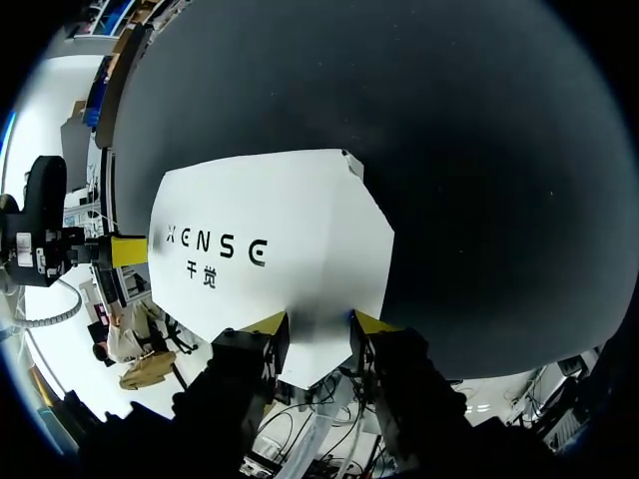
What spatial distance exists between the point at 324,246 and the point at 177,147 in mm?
258

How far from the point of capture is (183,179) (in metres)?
0.156

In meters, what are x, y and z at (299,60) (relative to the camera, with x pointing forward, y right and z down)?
(0.132, -0.020, -0.156)

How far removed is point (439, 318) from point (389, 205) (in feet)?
0.304

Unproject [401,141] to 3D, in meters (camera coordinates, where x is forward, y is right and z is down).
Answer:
(0.120, 0.053, -0.065)

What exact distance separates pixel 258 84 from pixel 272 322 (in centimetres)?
19.8

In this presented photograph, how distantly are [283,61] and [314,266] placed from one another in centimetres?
18.2

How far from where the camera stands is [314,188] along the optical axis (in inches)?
4.22

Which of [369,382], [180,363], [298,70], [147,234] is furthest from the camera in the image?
[180,363]

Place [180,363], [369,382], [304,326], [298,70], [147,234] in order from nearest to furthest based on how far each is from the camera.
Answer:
[369,382] < [304,326] < [298,70] < [147,234] < [180,363]

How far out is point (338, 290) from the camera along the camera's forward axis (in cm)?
10.7

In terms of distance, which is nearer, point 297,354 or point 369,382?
point 369,382

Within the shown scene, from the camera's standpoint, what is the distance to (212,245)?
0.136 meters

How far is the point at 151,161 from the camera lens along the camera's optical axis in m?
0.252

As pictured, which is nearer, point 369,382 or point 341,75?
point 369,382

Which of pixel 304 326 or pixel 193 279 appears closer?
pixel 304 326

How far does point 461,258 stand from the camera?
0.390 feet

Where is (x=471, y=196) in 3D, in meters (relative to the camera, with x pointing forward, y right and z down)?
(0.109, 0.097, -0.029)

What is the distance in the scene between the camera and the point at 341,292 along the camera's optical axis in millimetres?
107

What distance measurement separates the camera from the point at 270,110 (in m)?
0.152

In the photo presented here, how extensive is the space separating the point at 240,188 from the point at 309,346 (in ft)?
0.346

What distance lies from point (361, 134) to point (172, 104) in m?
0.304

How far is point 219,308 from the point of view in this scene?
134 mm
